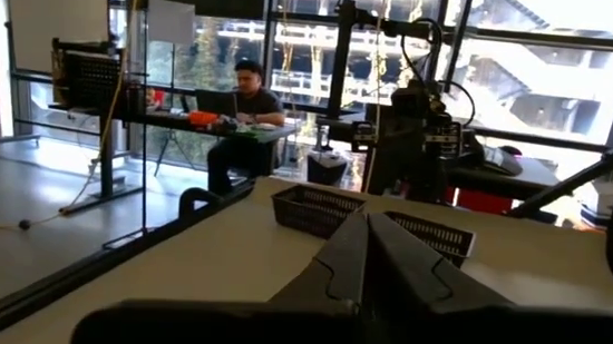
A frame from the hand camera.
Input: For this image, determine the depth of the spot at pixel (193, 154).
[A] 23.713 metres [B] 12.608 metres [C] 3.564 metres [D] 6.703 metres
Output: [C]
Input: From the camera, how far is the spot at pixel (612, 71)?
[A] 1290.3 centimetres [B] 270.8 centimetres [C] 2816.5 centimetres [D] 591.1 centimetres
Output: [B]
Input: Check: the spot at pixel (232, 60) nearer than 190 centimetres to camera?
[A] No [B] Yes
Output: [A]
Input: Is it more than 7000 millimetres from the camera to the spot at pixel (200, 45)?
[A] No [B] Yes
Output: [A]
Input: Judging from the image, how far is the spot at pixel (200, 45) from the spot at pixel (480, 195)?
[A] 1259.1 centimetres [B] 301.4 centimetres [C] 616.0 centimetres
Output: [B]
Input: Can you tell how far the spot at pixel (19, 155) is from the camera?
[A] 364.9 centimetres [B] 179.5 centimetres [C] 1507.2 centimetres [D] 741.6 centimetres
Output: [A]
